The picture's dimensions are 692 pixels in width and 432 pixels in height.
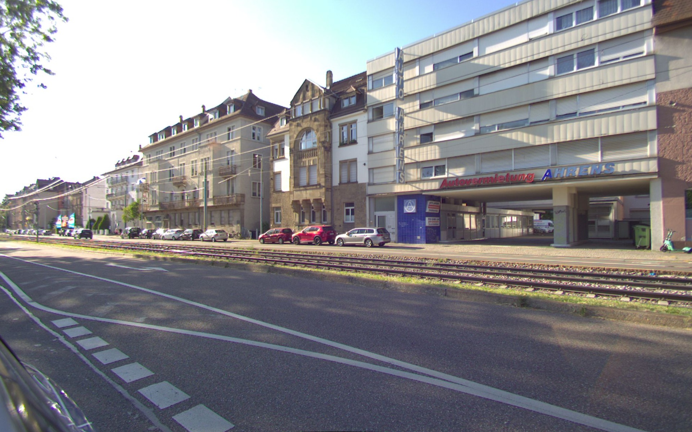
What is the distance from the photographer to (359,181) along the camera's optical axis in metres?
32.9

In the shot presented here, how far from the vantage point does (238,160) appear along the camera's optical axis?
46.1 metres

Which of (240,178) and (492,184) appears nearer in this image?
(492,184)

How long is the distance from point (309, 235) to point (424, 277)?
20.3m

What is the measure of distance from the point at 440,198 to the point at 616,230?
62.5 ft

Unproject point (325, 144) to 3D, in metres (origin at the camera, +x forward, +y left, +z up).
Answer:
(34.81, 1.50, 6.64)

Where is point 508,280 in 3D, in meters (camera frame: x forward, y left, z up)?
(9.71, -4.53, -1.74)

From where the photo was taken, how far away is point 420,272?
1146 cm

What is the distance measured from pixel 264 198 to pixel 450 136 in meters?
28.3

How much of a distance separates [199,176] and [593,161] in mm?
45790

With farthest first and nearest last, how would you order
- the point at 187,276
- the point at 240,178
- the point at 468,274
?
1. the point at 240,178
2. the point at 468,274
3. the point at 187,276

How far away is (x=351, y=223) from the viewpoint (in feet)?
110

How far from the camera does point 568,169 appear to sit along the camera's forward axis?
71.9 feet

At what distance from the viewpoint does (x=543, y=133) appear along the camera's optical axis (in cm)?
2301

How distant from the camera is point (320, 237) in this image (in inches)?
1178

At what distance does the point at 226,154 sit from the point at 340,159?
2046 cm

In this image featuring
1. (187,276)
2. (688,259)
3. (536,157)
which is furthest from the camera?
(536,157)

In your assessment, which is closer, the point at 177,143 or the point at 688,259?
the point at 688,259

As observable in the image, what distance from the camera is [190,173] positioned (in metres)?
54.3

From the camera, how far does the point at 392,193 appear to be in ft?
100

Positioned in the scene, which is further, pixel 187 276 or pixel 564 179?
pixel 564 179

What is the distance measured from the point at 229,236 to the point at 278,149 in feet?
46.0

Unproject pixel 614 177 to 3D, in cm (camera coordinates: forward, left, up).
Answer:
(2048, -1558, 209)
